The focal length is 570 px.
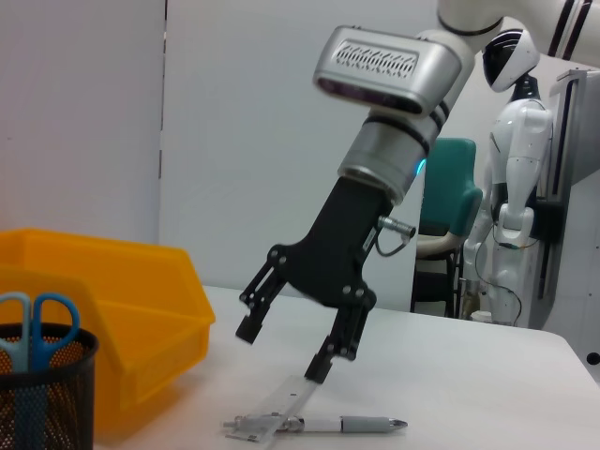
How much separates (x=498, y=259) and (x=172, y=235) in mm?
1309

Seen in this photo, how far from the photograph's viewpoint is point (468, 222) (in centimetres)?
151.1

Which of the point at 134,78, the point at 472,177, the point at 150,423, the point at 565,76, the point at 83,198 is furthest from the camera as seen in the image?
the point at 565,76

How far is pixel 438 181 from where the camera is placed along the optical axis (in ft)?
5.908

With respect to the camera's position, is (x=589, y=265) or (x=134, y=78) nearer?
(x=134, y=78)

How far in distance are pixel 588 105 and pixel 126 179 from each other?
5.429 feet

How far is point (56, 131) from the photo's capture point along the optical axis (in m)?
0.629

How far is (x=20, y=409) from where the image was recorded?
0.283 m

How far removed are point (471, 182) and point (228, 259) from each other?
1.049 m

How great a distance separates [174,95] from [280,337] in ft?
1.351

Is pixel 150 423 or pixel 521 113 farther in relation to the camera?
pixel 521 113

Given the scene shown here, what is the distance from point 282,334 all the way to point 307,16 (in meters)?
0.439

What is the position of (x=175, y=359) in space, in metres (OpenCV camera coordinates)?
(-0.095, 0.107, 0.464)

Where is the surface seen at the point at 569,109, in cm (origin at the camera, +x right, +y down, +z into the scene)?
(92.8, -39.7, 193.9)

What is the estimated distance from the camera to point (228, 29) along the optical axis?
82.7cm

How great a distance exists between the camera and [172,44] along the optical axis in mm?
848

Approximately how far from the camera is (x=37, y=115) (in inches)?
23.42

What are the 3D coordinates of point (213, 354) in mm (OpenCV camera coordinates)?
(-83, 134, 597)

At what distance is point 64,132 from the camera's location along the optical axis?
2.102ft

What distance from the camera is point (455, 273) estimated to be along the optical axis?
2044mm

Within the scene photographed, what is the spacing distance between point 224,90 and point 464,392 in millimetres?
532

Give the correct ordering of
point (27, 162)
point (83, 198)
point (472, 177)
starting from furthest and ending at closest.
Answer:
point (472, 177)
point (83, 198)
point (27, 162)

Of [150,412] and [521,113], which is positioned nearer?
[150,412]
